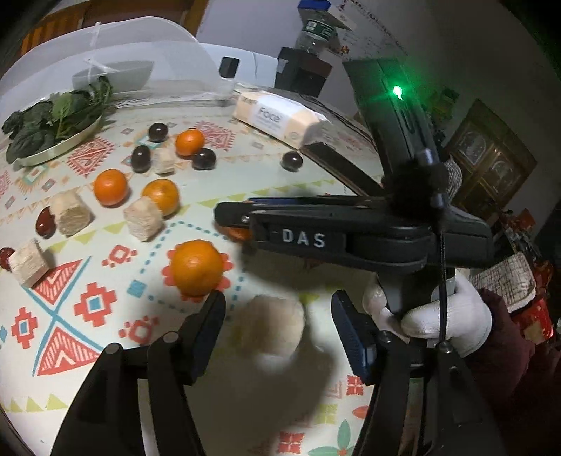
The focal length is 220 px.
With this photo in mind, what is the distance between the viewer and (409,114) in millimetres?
70

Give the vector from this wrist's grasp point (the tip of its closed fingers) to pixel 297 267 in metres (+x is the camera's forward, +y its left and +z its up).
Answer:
(0.057, -0.016, 0.009)

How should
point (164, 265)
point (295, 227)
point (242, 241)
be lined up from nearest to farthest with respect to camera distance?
1. point (295, 227)
2. point (164, 265)
3. point (242, 241)

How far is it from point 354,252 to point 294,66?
1649 mm

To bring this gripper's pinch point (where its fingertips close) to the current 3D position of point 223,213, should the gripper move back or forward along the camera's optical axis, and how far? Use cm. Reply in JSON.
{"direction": "forward", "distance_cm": 2.2}

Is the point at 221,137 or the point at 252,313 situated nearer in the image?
the point at 252,313

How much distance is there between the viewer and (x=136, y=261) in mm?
137

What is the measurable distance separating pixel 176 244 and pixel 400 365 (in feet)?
0.545

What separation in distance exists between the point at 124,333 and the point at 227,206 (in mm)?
115

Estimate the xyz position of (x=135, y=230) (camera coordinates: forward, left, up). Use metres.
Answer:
(0.143, 0.114, 0.005)

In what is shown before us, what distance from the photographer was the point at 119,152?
0.200 m

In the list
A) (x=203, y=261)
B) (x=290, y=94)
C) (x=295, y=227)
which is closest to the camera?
(x=295, y=227)

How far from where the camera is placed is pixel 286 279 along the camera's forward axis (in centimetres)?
17.6

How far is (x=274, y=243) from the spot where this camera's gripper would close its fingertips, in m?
0.046

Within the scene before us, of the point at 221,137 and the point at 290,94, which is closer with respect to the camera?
the point at 221,137

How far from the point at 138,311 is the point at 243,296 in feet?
0.255

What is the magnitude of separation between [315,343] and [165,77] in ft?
1.573

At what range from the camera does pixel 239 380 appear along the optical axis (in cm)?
11.4

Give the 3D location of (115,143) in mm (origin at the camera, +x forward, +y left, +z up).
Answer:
(209, 222, 128)

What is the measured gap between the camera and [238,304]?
0.148m

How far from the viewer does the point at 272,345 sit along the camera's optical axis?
0.433 feet

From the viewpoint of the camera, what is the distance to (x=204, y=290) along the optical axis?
0.131m

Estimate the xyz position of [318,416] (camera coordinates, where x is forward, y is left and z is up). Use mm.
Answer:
(109, -27, -124)

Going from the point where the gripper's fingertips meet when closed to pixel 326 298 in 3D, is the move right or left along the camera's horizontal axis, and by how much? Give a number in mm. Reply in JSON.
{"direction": "right", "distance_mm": 41}

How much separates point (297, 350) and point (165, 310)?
97 millimetres

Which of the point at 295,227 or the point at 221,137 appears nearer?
the point at 295,227

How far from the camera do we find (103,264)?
123 mm
